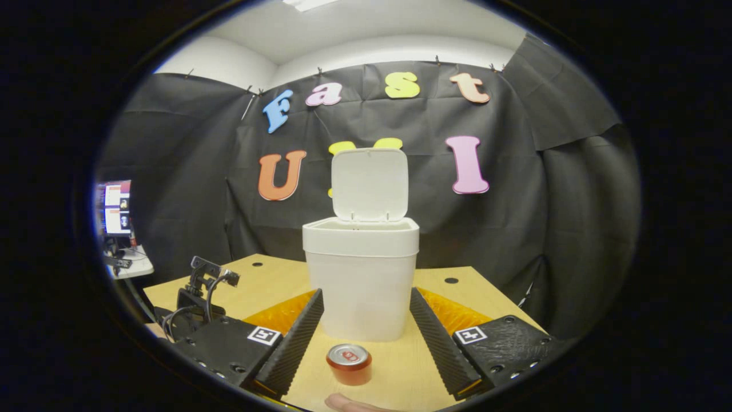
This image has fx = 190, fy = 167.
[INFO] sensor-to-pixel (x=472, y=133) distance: 67cm
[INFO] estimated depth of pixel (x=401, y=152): 43cm
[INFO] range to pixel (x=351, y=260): 28cm
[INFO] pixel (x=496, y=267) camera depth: 66cm
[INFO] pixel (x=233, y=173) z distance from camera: 90cm
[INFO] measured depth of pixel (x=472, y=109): 66cm
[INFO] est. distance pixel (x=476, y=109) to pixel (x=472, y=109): 2cm
